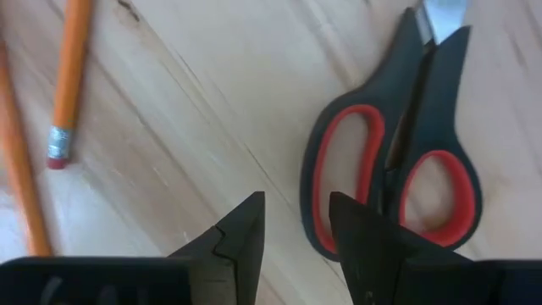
What lateral offset separates the red-handled scissors located at 406,152 from the gripper's fingertips?
Answer:
44 millimeters to the right.
How far ahead of the fingertips is the red-handled scissors located at 406,152, measured along the gripper's pointing direction?
Answer:
Around 9 millimeters.
How far do you have to raise or lower the gripper, in its own frame, to point straight at the red-handled scissors located at 406,152?
Answer:
17 millimeters up.
